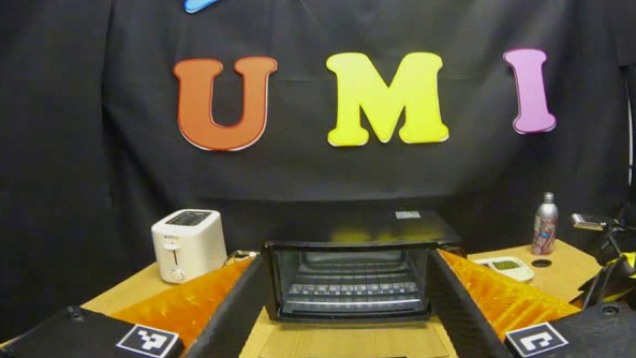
How much distance lies between pixel (346, 328) and the electric oven at pixel (355, 271), point to point? [m] 0.167 m
Measure how far pixel (245, 28) and pixel (200, 109) are from each other. [m] 0.303 m
Estimate, in the real 3D scene, the distance from pixel (135, 258) to pixel (138, 74). [m] 0.670 m
Which sits closer to the camera, the electric oven at pixel (355, 271) or pixel (346, 328), in this frame? pixel (346, 328)
distance from pixel (292, 243) to pixel (137, 278)? [m] 0.433 m
depth of pixel (138, 74)
[m] 0.885 m
